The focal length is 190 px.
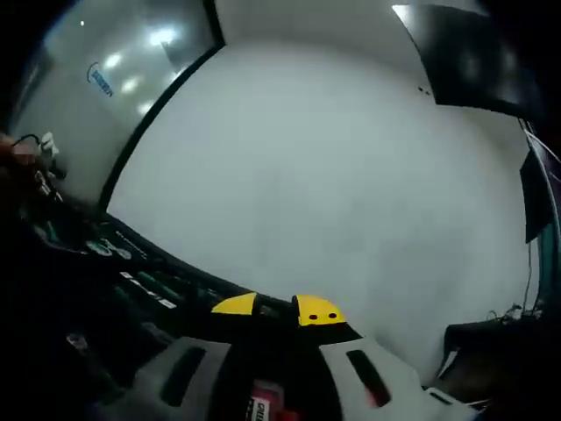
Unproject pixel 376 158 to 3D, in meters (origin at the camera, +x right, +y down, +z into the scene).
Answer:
(0.434, -0.230, 0.723)

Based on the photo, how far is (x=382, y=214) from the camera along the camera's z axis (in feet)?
2.15

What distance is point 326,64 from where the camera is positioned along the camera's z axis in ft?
3.05

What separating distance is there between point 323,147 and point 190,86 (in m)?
0.96

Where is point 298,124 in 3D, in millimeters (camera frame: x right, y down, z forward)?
(89, -392, 780)

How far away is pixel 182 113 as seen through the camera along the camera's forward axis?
843mm

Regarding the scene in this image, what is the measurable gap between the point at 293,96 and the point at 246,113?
0.26 meters

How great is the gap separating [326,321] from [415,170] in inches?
36.34

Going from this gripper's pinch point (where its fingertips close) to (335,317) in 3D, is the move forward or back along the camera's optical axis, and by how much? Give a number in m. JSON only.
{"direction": "back", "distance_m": 0.048}

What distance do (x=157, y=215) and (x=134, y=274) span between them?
0.58m

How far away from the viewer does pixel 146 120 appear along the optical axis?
82.8 centimetres

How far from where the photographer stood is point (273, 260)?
62.8 centimetres

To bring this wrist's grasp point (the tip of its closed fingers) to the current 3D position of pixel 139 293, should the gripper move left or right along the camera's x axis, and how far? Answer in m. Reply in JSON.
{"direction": "left", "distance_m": 0.183}

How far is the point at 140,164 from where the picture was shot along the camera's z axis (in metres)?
0.76

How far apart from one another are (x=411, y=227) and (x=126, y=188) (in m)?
1.38

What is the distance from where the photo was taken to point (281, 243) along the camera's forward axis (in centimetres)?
64.4

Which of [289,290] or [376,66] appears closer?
[289,290]

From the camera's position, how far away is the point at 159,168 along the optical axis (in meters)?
0.75

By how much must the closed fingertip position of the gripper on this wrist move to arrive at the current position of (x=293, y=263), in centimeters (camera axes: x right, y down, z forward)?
(3.8, 13.0, 49.6)

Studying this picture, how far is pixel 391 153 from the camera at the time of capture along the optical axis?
73.0cm

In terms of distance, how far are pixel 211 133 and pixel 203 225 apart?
1.436 ft

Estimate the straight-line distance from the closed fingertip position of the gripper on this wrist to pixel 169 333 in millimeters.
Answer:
129

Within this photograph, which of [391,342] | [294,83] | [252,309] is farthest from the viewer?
[294,83]

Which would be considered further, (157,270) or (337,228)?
(337,228)

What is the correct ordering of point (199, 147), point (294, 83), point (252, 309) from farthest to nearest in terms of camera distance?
point (294, 83) > point (199, 147) > point (252, 309)

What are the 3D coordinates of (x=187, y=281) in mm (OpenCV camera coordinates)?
(-181, 140, 315)
